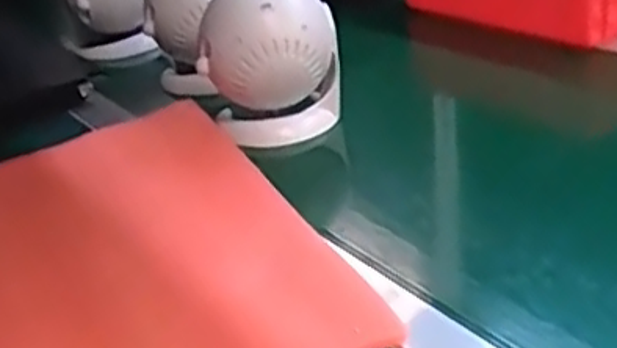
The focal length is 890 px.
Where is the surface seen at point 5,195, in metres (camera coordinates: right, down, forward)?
(-0.253, 0.018, 0.742)

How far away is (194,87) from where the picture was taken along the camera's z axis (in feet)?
3.070

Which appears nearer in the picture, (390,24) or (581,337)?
(581,337)

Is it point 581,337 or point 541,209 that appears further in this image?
point 541,209

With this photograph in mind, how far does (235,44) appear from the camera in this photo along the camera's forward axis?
73.2cm

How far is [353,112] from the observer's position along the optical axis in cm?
123.6

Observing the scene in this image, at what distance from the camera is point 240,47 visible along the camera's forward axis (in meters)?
0.731

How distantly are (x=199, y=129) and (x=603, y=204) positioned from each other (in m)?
0.637

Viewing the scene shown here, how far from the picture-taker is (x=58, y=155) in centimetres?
76.5

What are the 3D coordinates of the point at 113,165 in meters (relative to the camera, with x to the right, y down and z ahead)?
(-0.161, -0.007, 0.736)

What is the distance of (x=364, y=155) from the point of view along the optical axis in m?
1.280

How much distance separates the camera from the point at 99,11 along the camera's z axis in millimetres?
1046

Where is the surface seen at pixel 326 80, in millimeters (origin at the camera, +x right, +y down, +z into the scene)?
(16, -82, 789)

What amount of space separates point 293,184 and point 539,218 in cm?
51.5

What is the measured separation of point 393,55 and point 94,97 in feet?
1.385

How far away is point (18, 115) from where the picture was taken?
85.8 centimetres

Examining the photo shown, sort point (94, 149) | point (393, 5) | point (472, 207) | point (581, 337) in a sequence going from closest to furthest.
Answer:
point (581, 337) → point (94, 149) → point (393, 5) → point (472, 207)

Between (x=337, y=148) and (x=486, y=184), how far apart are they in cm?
48.2

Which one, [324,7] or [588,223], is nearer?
[324,7]

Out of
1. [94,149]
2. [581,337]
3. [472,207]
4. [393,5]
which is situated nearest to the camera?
[581,337]

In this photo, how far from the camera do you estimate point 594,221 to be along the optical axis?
116.5 centimetres

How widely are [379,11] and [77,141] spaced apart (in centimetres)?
47.7

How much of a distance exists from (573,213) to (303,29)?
57.7 centimetres
